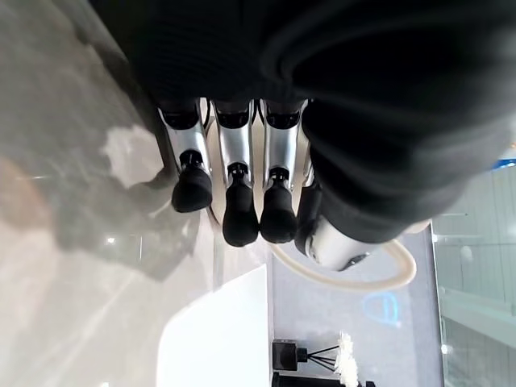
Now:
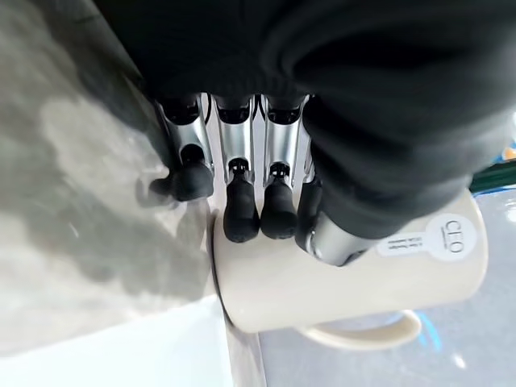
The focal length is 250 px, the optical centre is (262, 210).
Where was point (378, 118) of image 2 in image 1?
on the gripper
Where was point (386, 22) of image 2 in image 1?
on the gripper
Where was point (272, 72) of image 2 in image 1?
on the gripper
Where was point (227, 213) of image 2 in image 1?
on the gripper
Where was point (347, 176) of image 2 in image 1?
on the gripper
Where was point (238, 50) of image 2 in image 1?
on the gripper
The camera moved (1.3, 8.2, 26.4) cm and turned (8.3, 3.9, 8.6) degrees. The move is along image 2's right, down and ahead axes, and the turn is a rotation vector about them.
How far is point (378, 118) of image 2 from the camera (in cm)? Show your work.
Match in image 1: it moves with the camera, so can't triangulate
Depth by eye ≈ 5.2 cm
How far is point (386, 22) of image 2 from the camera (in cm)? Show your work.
Match in image 1: it moves with the camera, so can't triangulate
Depth by eye ≈ 4.1 cm
